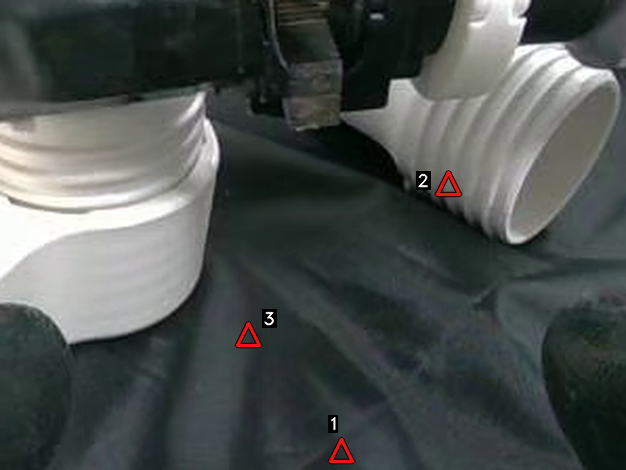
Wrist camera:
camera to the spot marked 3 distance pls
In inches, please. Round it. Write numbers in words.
Seven inches
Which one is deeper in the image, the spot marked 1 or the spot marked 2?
The spot marked 2
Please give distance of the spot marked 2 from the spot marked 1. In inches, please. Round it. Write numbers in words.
Three inches
